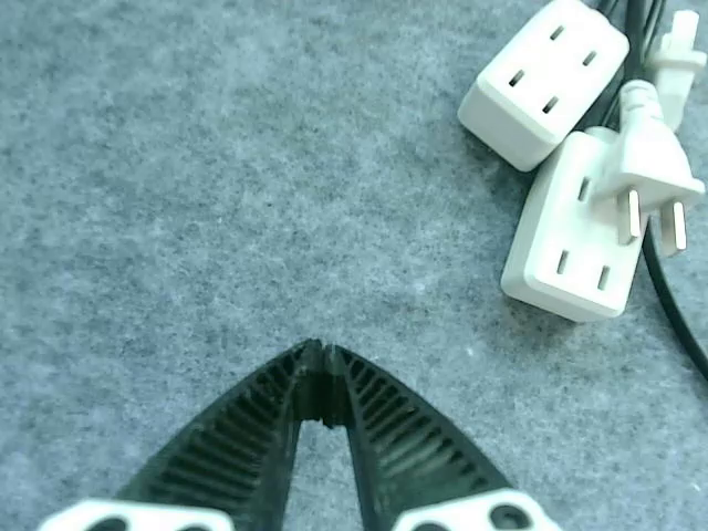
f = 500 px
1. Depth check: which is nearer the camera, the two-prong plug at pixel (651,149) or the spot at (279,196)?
two-prong plug at pixel (651,149)
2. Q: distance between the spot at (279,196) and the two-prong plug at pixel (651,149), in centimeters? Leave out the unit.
10
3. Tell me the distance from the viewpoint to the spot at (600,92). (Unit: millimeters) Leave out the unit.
140
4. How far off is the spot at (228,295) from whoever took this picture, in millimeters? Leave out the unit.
140
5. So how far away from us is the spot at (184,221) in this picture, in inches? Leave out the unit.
6
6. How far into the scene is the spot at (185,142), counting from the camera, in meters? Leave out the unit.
0.15
